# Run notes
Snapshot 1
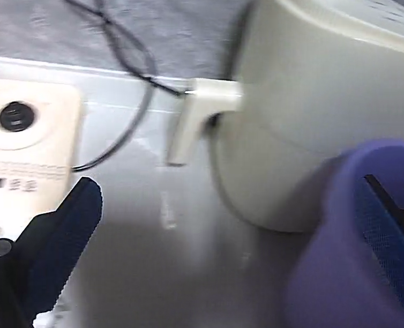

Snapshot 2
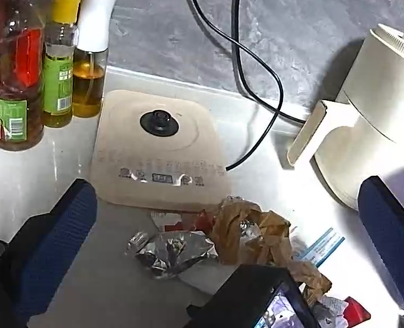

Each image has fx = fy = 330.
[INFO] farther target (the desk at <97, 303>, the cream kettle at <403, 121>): The cream kettle
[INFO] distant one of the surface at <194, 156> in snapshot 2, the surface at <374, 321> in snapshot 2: The surface at <194, 156> in snapshot 2
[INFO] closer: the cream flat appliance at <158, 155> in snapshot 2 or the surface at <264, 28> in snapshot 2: The cream flat appliance at <158, 155> in snapshot 2
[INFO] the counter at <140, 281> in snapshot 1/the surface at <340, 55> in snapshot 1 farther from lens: The counter at <140, 281> in snapshot 1
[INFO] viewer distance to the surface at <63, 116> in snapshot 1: 0.40 m
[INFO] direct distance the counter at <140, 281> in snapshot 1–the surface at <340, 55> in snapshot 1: 0.27 m
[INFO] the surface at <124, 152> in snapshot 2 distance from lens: 0.41 m
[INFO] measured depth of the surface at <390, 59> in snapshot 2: 0.37 m
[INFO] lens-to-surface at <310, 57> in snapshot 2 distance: 0.53 m
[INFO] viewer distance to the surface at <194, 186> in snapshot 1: 0.41 m
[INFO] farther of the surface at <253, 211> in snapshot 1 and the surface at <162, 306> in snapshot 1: The surface at <253, 211> in snapshot 1
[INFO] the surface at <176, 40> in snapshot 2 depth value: 0.49 m
